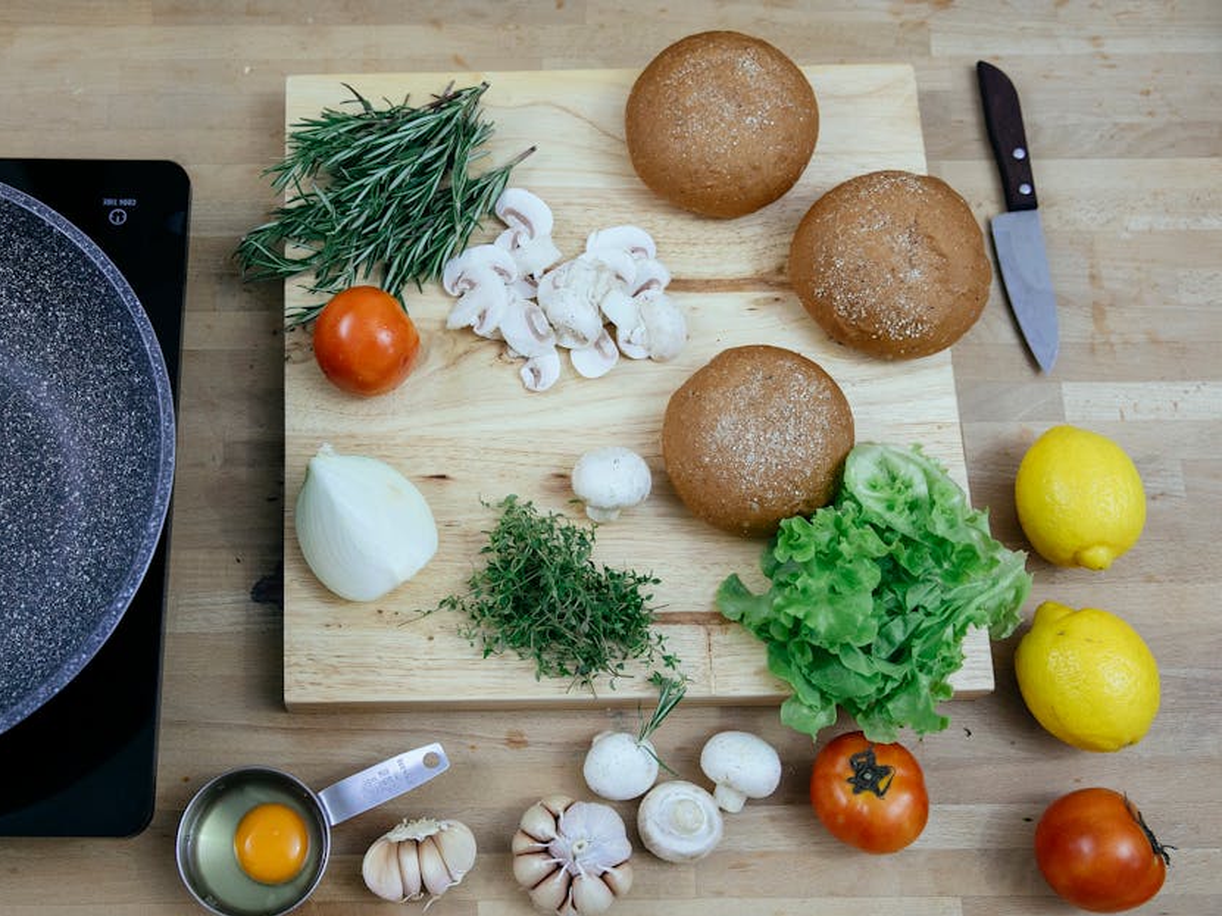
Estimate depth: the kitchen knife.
It's about 43.6 inches away.

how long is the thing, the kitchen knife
I'd put the kitchen knife at 7.5 inches.

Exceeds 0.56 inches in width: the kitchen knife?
yes

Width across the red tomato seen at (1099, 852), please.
3.0 inches, roughly.

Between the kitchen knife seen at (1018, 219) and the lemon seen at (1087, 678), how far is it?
Looks like 11.5 inches.

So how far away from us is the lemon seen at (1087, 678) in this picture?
Approximately 38.9 inches.

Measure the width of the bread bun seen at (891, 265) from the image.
I'd put it at 4.4 inches.

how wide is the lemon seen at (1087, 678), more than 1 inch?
yes

